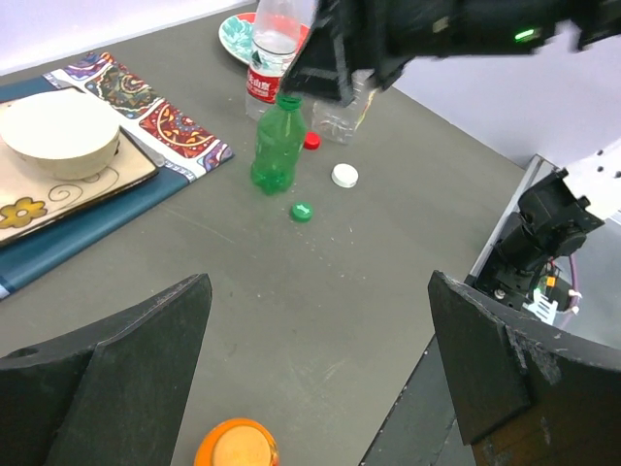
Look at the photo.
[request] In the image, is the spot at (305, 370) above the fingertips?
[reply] No.
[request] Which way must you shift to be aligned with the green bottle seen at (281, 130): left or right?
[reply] Left, judging by the image.
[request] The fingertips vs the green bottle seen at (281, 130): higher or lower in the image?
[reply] In the image, the fingertips appear lower than the green bottle seen at (281, 130).
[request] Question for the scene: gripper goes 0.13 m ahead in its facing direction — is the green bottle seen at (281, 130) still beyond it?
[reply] yes
